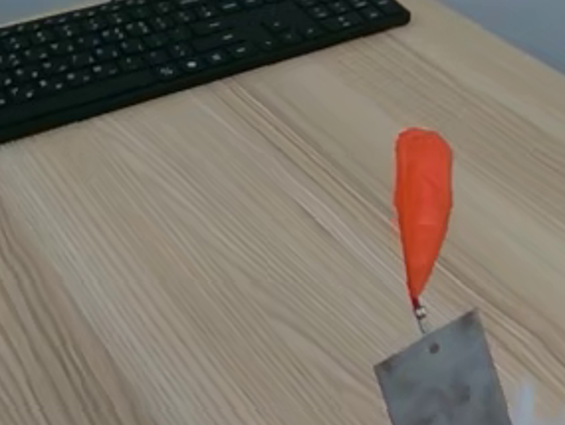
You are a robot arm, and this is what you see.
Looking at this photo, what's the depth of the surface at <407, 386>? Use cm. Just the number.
22.4

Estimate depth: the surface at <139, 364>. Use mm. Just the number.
376

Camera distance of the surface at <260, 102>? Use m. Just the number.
0.548

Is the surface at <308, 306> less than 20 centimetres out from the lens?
No.

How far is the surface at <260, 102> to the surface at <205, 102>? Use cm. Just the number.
3.8

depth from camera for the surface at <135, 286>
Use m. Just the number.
0.415

